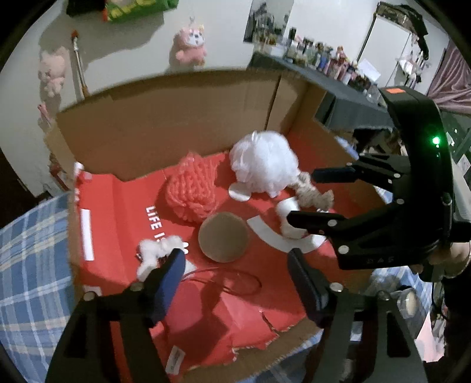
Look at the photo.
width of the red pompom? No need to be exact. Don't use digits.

Five centimetres

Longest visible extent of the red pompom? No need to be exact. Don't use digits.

Seven centimetres

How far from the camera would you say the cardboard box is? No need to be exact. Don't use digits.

Seventeen centimetres

